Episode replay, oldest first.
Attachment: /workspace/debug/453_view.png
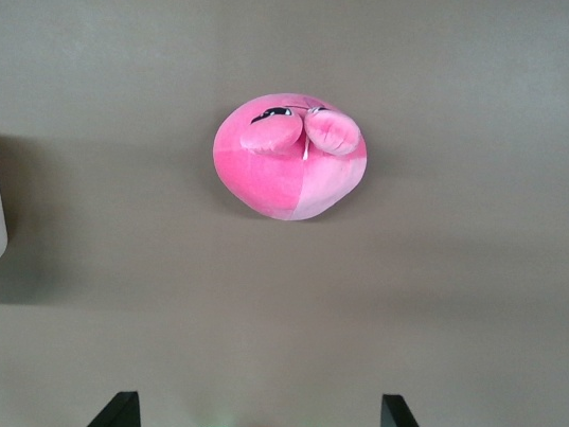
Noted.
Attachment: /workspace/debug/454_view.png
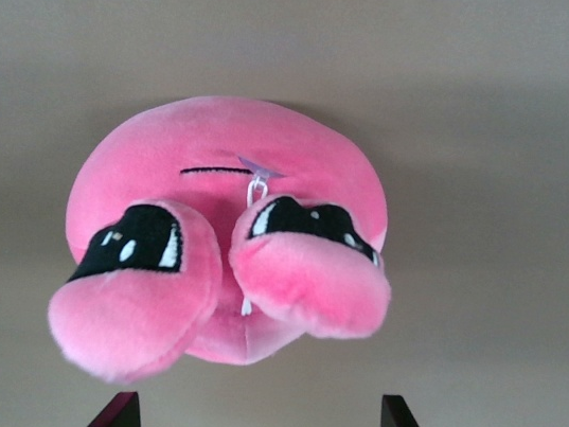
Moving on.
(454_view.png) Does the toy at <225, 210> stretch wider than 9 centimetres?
Yes.
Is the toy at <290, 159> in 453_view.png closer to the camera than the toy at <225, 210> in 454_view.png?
No.
